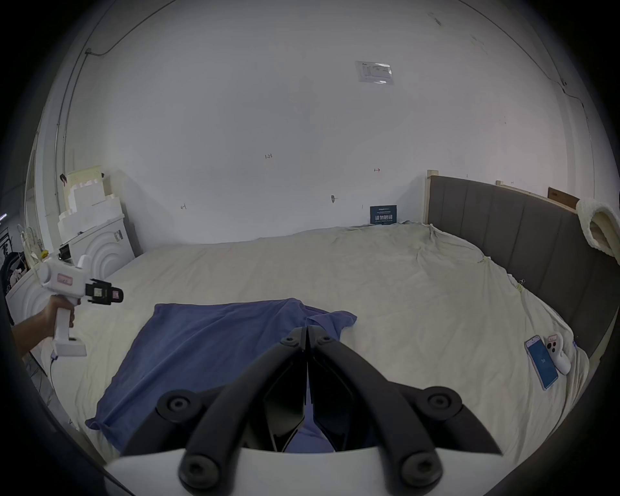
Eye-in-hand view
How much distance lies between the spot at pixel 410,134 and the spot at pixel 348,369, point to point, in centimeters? 124.5
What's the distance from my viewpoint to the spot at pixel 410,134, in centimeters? 86.8
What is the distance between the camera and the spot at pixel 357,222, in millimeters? 1093
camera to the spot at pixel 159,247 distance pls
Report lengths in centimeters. 110.2
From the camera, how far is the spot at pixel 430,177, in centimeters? 88.1
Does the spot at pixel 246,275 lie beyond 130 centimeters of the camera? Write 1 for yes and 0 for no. 0
